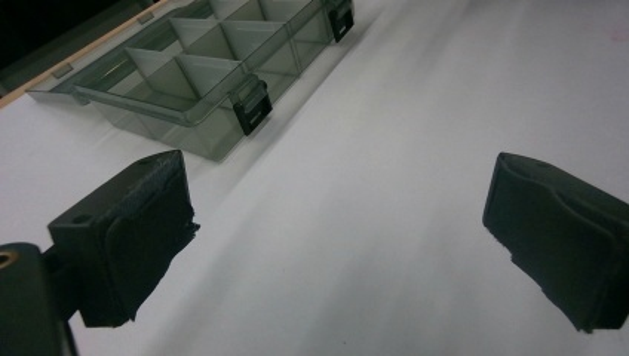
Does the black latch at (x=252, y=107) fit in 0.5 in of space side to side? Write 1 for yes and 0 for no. 0
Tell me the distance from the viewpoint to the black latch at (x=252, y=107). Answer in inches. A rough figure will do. 8
